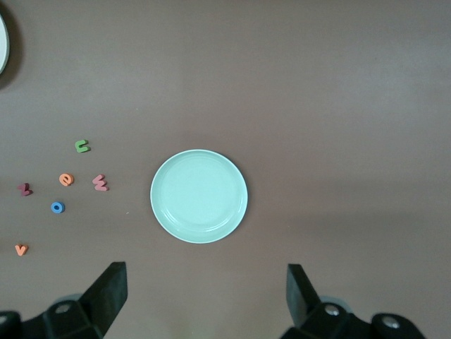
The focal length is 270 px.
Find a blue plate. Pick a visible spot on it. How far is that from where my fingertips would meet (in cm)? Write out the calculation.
Where the fingertips would meet: at (209, 270), depth ≈ 16.4 cm
Blue plate: at (198, 188), depth ≈ 57.5 cm
Forward = object depth - fingertip depth = 57.5 - 16.4 = 41.1 cm
Right of the fingertips ≈ -5.0 cm
Down from the fingertips ≈ -2.1 cm
Straight-line distance = √(forward² + right² + down²) = √(41.1² + (-5.0)² + (-2.1)²) = 41.5 cm
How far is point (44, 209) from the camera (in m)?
0.601
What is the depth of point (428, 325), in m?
0.616
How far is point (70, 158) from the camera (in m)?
0.578
